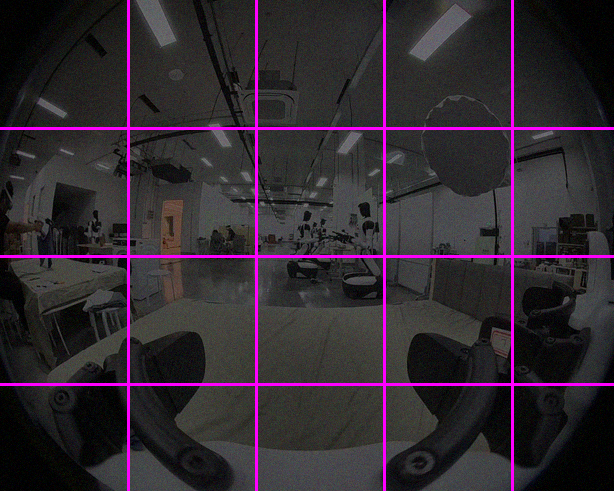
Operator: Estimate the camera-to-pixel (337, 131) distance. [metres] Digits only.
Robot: 6.17
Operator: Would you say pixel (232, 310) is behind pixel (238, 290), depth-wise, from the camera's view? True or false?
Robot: False.
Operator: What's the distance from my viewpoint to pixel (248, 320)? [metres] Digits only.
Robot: 0.92
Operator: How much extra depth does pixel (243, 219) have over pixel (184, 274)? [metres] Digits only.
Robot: 4.53
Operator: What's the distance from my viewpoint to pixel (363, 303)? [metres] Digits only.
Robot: 2.60
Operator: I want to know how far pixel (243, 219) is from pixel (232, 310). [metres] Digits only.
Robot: 8.06
